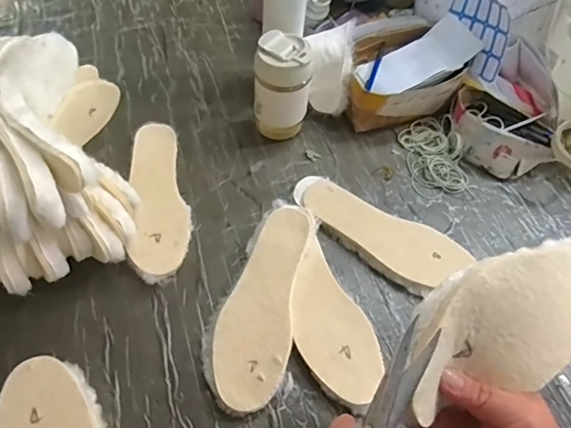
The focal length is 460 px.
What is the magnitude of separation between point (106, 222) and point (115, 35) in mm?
461

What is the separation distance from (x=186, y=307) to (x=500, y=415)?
390mm

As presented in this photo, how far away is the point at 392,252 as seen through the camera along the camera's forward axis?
0.62 metres

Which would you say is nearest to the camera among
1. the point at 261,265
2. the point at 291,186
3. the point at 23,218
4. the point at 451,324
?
the point at 451,324

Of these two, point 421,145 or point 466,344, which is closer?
point 466,344

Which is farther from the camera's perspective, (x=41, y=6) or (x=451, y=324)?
(x=41, y=6)

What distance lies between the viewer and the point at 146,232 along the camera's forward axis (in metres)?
0.61

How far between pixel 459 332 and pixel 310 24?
64.5cm

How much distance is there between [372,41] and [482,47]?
6.69 inches

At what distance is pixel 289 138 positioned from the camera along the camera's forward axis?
2.455 feet

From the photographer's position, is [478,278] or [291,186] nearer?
[478,278]

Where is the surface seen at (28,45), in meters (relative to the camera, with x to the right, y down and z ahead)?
(-0.270, -0.176, 0.472)

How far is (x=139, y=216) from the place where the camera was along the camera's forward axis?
24.64 inches

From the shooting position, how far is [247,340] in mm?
545

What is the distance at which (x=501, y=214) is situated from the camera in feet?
2.28

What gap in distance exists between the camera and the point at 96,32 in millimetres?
838

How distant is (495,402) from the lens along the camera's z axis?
0.29 meters

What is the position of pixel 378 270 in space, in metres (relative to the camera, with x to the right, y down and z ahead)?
(0.123, 0.076, 0.627)

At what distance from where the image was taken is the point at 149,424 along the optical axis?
508 mm

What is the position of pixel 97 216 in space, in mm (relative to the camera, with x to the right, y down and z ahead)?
(-222, 3, 538)

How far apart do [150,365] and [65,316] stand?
126 mm

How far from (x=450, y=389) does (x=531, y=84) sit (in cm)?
68.3

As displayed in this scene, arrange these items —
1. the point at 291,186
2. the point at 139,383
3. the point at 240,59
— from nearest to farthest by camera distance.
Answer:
1. the point at 139,383
2. the point at 291,186
3. the point at 240,59
